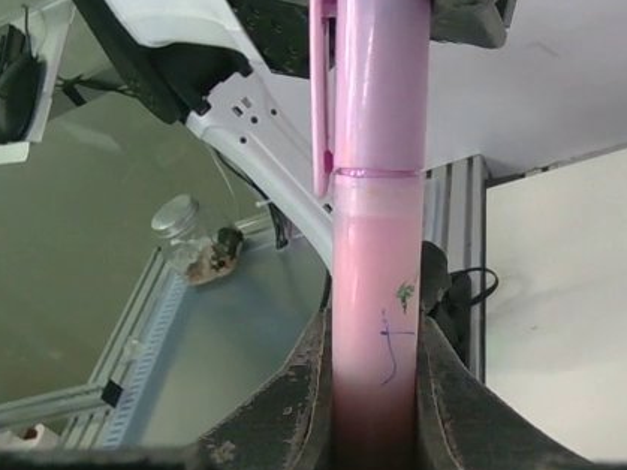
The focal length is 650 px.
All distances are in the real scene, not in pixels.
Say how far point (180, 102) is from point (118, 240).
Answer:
Around 111.8 cm, point to point.
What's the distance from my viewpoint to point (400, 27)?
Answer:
9.5 cm from the camera.
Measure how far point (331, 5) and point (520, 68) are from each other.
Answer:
Somewhere around 70.6 cm.
